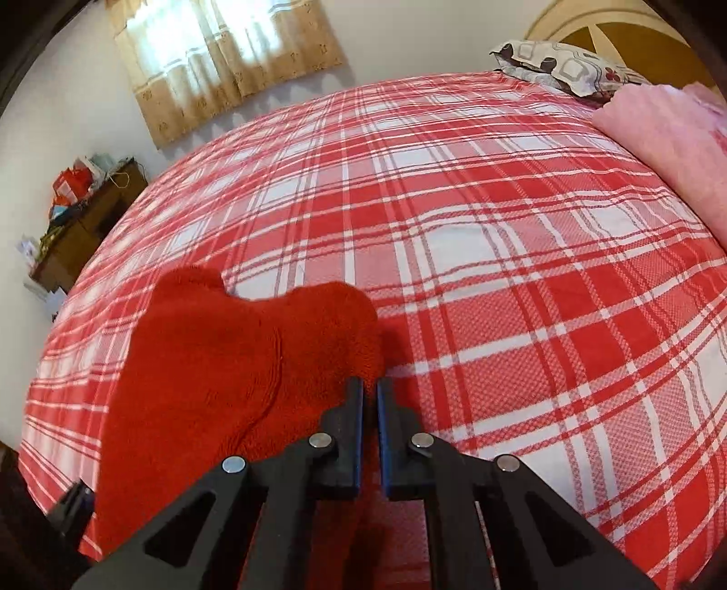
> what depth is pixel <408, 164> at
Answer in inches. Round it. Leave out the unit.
11
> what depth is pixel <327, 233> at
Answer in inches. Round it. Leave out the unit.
9
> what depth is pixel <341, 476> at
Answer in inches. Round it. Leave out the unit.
3
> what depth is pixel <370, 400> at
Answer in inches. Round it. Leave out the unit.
5
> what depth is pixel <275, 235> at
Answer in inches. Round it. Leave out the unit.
10
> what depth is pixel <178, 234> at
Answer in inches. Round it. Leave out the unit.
14
